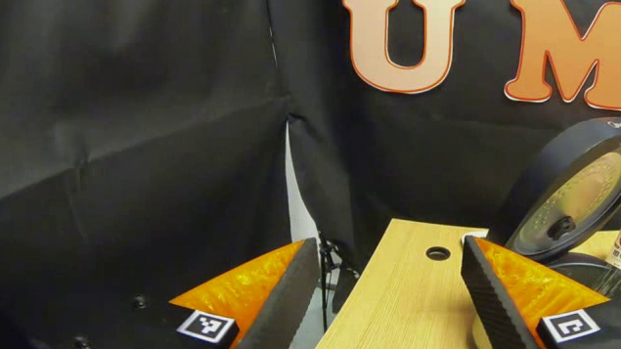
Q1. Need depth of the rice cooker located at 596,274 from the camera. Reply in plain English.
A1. The camera sees the rice cooker located at 596,274 at a depth of 29.6 centimetres.

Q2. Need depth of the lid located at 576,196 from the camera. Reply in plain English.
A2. The camera sees the lid located at 576,196 at a depth of 27.9 centimetres.

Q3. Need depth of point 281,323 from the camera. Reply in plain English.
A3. The camera sees point 281,323 at a depth of 10.5 centimetres.

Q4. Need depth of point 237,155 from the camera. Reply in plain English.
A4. The camera sees point 237,155 at a depth of 80.8 centimetres.

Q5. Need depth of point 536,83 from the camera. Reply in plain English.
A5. The camera sees point 536,83 at a depth of 56.6 centimetres.

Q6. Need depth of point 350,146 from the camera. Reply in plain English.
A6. The camera sees point 350,146 at a depth of 101.6 centimetres.

